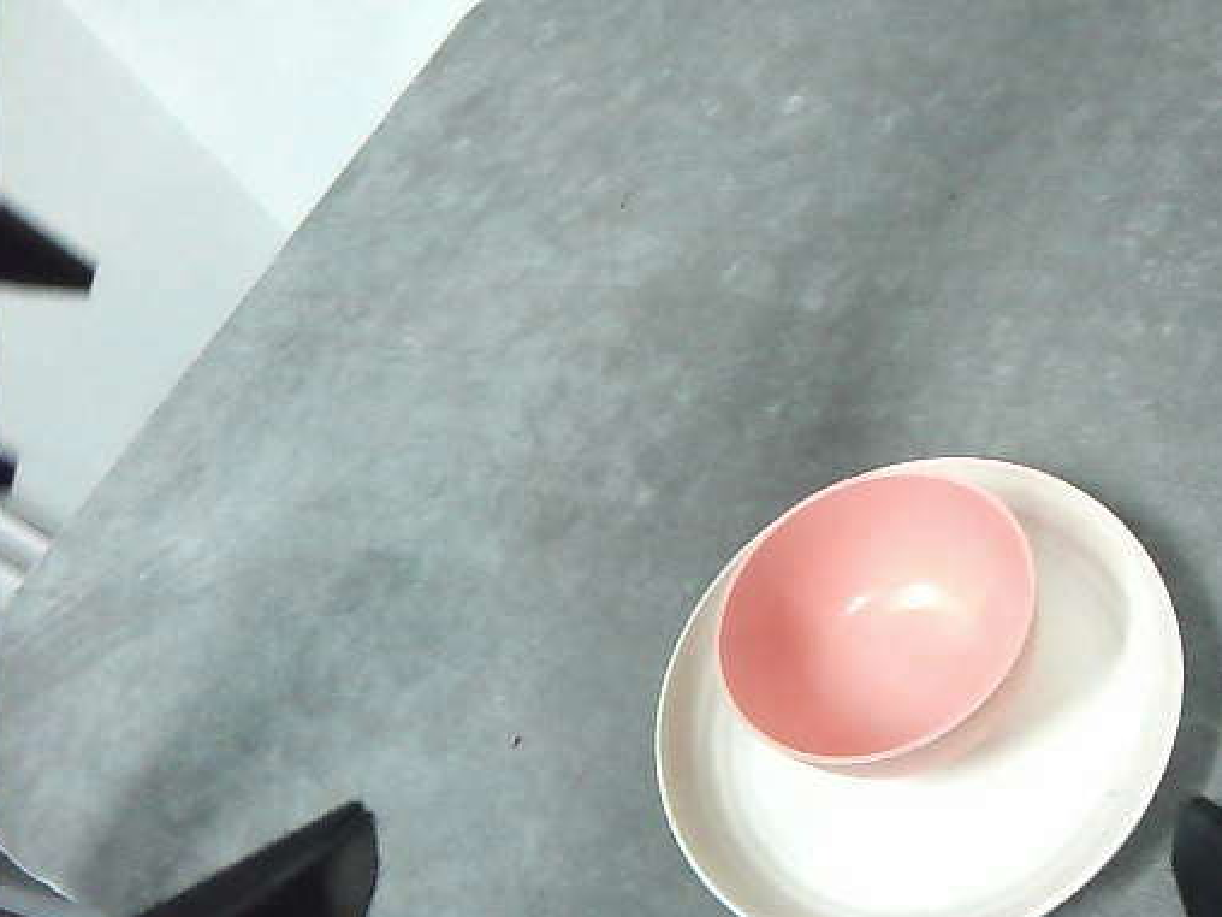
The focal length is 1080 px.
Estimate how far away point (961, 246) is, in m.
0.551
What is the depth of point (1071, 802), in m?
0.367
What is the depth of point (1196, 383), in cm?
44.8
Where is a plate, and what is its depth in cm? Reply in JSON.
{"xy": [997, 843], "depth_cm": 37.2}
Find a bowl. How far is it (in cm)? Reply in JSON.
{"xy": [876, 614], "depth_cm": 44.7}
